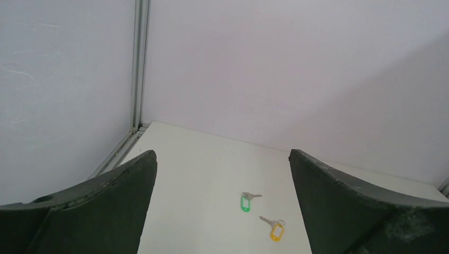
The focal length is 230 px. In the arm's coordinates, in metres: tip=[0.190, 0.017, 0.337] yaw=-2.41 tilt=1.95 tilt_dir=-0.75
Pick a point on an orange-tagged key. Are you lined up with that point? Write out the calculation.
Orange-tagged key: at (276, 224)
Going straight down, the gripper lands: below the picture
Gap right in the picture ≈ 0.198 m
Gap up in the picture ≈ 0.237 m
Picture right, in the arm's axes = (cos(yaw), sin(yaw)) = (cos(-2.41), sin(-2.41)) = (-0.744, -0.668)
Picture up, in the arm's axes = (-sin(yaw), cos(yaw)) = (0.668, -0.744)
Move = gap right · picture right + gap up · picture up = 0.198 · (-0.744, -0.668) + 0.237 · (0.668, -0.744) = (0.011, -0.309) m
Target = tip + move = (0.190, 0.017) + (0.011, -0.309) = (0.201, -0.292) m
Distance to move = √(0.011² + (-0.309)²) = 0.309 m
Lined up (within 0.02 m)? 0.309 ≥ 0.02, so no
